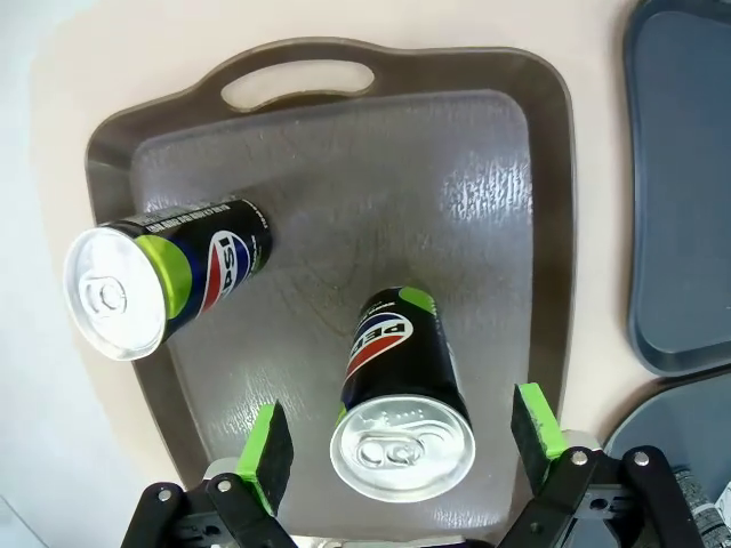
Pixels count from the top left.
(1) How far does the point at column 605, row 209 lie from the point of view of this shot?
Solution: 21.6 cm
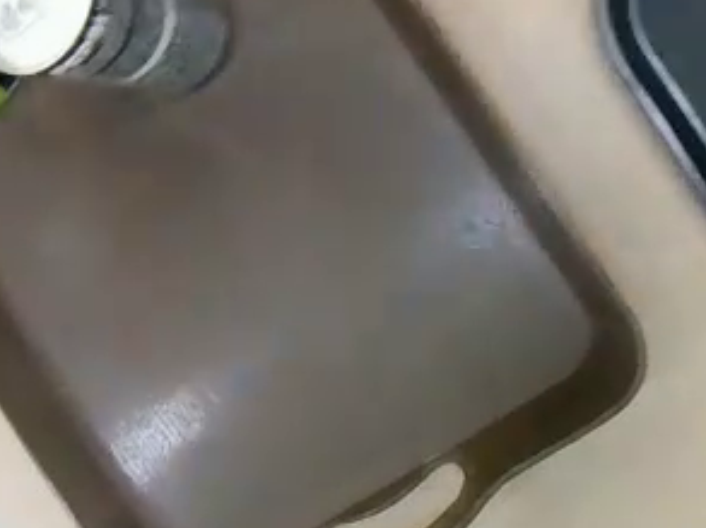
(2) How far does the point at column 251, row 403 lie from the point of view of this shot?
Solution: 40.5 cm
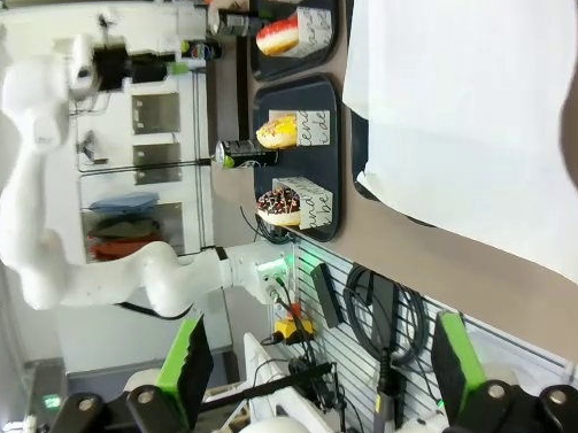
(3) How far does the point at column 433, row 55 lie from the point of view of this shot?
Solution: 37.5 cm
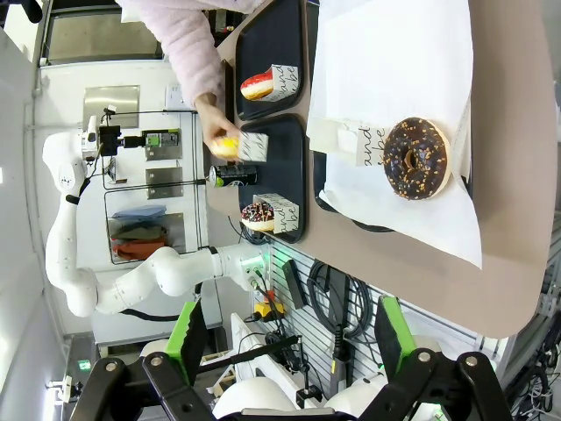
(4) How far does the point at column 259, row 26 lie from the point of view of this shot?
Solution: 69.1 cm
